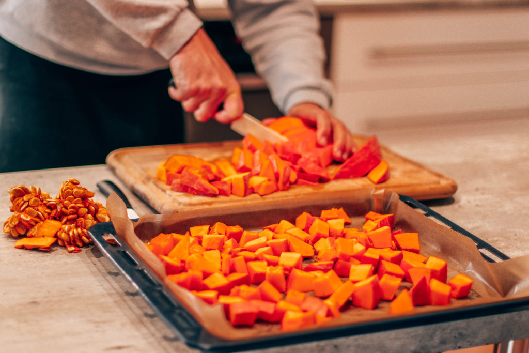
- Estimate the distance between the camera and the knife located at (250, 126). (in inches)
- 46.4 in
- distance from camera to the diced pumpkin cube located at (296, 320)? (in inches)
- 29.3 in
